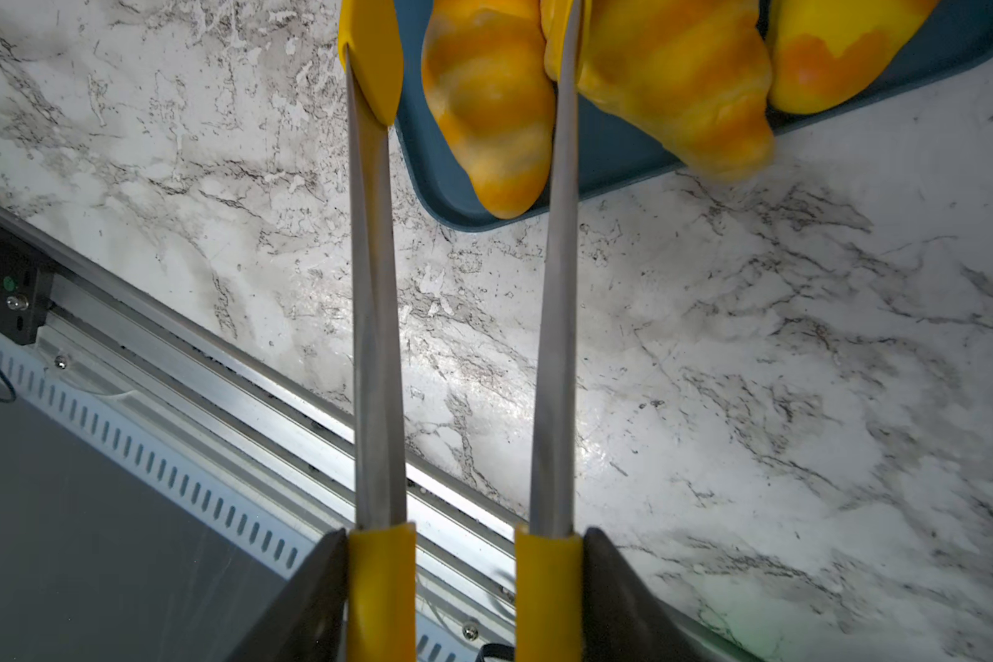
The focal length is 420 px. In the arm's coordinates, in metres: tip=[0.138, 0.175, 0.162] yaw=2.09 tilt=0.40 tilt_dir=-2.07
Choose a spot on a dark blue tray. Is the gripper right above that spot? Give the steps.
Dark blue tray: at (948, 49)
Going straight down, the gripper lands at: (524, 378)
Offset right in the image ≈ 0.177 m
Offset up in the image ≈ 0.146 m
Image right, in the arm's axes = (cos(yaw), sin(yaw)) = (cos(2.09), sin(2.09)) = (-0.496, 0.868)
Image up, in the arm's axes = (-sin(yaw), cos(yaw)) = (-0.868, -0.496)
Move = offset right · image right + offset up · image up = 0.177 · (-0.496, 0.868) + 0.146 · (-0.868, -0.496) = (-0.215, 0.081) m
Target = tip + move = (0.138, 0.175) + (-0.215, 0.081) = (-0.077, 0.256) m
Distance to move = √((-0.215)² + 0.081²) = 0.230 m
Lined up (within 0.02 m)? 0.230 ≥ 0.02, so no
